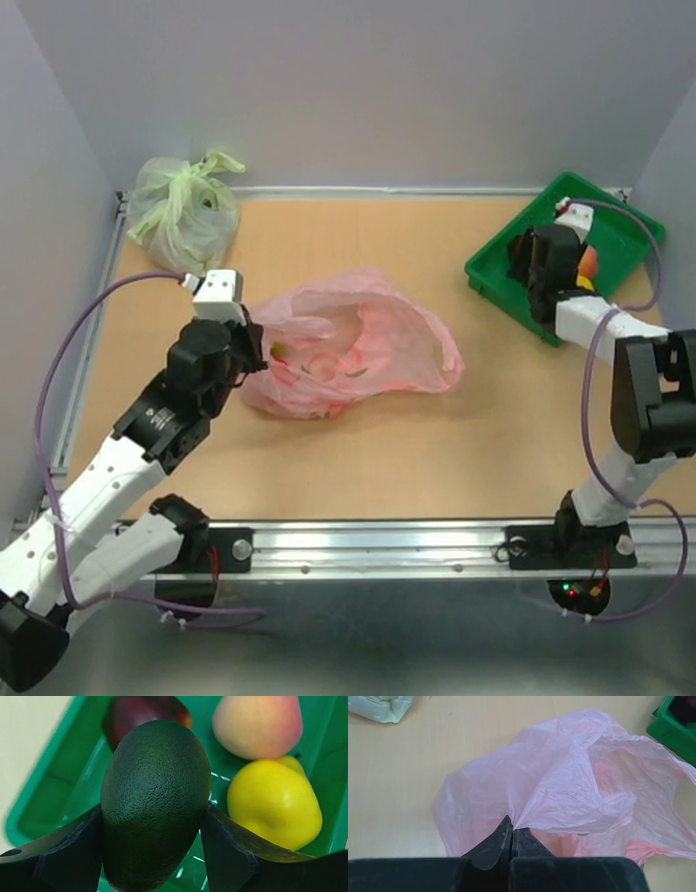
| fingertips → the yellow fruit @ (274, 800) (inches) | 3 |
